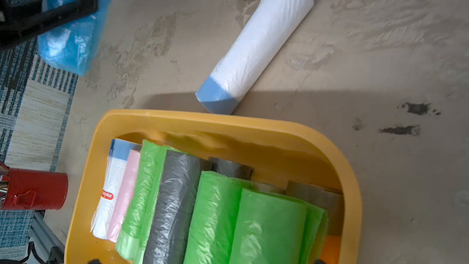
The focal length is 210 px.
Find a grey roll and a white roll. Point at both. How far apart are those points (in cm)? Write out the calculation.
Grey roll: at (183, 166), depth ~ 18.9 cm
White roll: at (288, 1), depth ~ 20.8 cm
Offset across the image ~ 18.1 cm
Depth offset = 20.8 - 18.9 = 1.9 cm
Total distance = sqrt(offset across the image**2 + depth offset**2) = sqrt(18.1**2 + 1.9**2) = 18.2 cm
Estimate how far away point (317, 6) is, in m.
0.23
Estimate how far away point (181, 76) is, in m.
0.35
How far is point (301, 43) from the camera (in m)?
0.23
